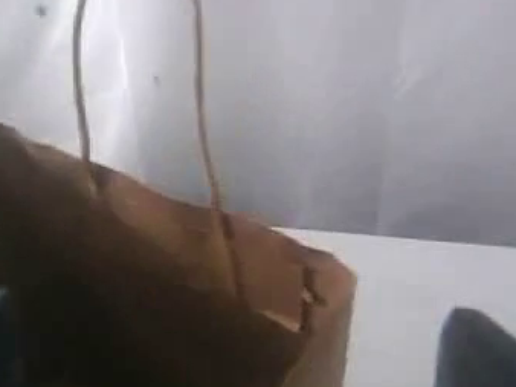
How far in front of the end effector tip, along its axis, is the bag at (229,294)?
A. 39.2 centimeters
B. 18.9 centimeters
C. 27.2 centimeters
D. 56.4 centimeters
B

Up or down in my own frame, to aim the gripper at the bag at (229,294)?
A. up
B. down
B

